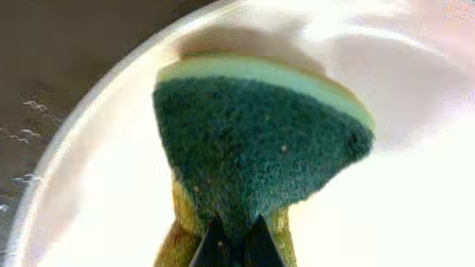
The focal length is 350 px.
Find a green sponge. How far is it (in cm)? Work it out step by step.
Location: (265, 127)
Edge pixels: (174, 173), (320, 77)
Size in pixels = √((320 − 174)² + (173 − 77)²) = 175 px
Real size ≈ 5.1 cm
Depth = focal length × real size ÷ size in pixels = 350 × 5.1 ÷ 175 = 10.2 cm
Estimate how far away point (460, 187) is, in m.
0.119
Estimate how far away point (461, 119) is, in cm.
11.7
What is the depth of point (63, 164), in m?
0.104
